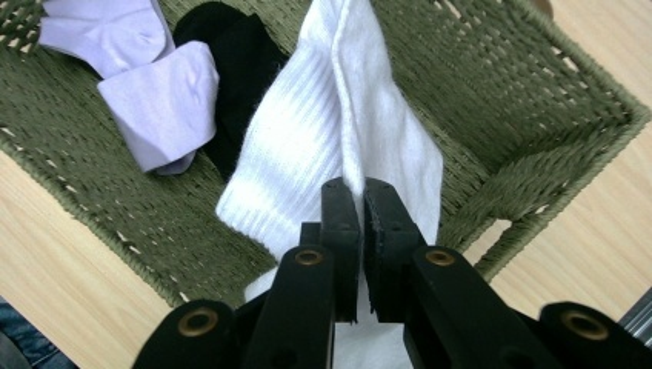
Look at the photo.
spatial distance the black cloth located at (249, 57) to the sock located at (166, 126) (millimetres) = 88
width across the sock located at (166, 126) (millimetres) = 81
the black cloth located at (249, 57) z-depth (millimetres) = 279
